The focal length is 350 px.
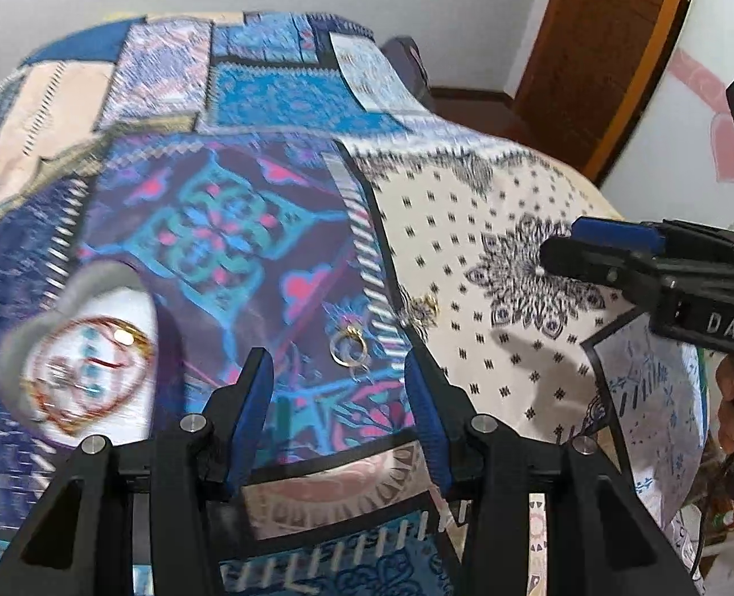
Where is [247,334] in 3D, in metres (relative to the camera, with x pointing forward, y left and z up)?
(0.173, 0.061, -0.019)

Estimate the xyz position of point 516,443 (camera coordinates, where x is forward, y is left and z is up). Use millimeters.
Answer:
(73, -36, -35)

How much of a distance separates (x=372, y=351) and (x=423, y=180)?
143 mm

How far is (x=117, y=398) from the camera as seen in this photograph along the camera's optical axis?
0.115m

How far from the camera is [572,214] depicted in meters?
0.247

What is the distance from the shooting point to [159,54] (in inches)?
15.86

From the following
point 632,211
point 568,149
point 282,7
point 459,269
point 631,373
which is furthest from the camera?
point 568,149

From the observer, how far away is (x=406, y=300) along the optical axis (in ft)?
0.712

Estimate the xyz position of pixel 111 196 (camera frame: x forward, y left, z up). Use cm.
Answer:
(18.3, 17.2, 6.6)

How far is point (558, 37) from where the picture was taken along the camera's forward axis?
4.244 feet

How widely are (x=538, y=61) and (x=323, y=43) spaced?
1690 millimetres

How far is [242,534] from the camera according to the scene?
115 millimetres

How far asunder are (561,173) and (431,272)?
0.197m

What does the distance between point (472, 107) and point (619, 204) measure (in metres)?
1.150

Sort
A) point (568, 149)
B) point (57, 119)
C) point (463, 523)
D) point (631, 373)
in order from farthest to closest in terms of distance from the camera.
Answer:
point (568, 149), point (57, 119), point (631, 373), point (463, 523)

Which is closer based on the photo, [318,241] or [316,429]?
[316,429]

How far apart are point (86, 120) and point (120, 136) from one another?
22.0 centimetres

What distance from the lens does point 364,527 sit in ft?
0.429

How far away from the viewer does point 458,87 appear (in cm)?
169.1

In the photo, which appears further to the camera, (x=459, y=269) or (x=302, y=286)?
(x=459, y=269)

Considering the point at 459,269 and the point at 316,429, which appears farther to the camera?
the point at 459,269

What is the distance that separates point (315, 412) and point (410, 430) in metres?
0.047

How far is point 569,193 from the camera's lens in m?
0.273
